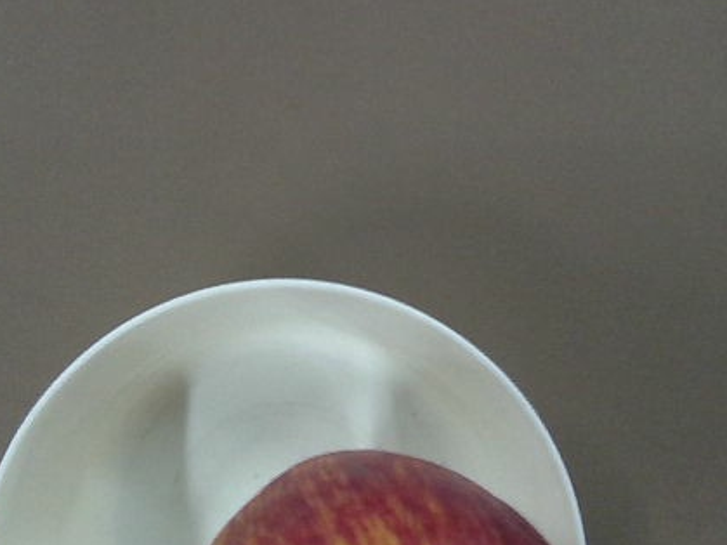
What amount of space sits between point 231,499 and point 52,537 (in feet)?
0.146

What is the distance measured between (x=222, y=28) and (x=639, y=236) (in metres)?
0.125

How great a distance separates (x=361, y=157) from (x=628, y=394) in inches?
3.71

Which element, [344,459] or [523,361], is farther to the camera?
[523,361]

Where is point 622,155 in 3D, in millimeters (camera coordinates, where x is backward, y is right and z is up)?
(-220, 69, 31)

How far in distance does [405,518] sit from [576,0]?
15.0cm

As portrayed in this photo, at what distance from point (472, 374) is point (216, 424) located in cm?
7.0

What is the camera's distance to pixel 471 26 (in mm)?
219

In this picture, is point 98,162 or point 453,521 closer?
point 453,521

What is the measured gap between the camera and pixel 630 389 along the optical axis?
0.217 m

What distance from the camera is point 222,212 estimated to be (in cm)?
21.2

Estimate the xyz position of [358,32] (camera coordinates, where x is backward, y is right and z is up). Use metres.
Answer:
(-0.217, -0.001, 0.065)

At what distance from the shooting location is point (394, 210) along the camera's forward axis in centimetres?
21.5

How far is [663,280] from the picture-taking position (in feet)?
0.719

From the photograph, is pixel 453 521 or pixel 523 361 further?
pixel 523 361

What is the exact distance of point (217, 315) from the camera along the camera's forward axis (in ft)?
0.576

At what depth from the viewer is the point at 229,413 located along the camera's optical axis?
0.668 feet

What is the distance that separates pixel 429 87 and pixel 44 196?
0.107 m

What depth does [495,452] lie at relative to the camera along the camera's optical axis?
0.611ft

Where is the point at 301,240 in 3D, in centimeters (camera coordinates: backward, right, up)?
(-21.3, -1.7, 0.9)

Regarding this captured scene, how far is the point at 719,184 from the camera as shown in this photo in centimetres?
22.2
